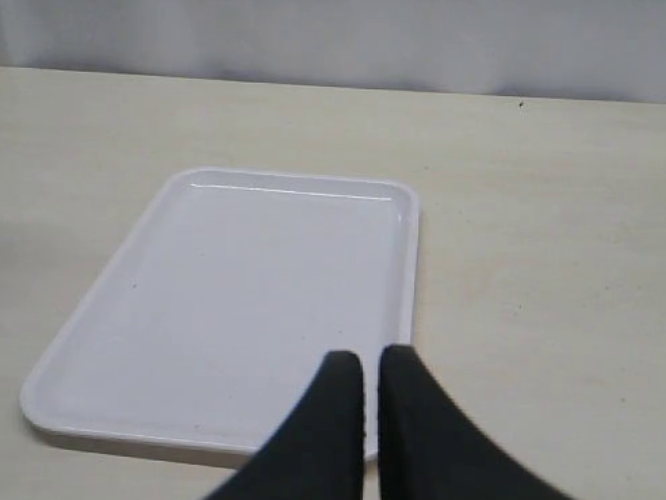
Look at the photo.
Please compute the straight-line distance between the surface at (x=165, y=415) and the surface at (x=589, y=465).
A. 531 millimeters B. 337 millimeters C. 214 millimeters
C.
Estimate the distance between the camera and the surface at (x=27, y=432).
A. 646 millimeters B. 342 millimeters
B.
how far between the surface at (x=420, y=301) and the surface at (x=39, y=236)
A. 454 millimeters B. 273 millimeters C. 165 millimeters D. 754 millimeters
B.
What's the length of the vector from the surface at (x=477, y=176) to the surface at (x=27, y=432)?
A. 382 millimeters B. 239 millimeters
A.
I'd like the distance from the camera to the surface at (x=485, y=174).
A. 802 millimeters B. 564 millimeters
B.
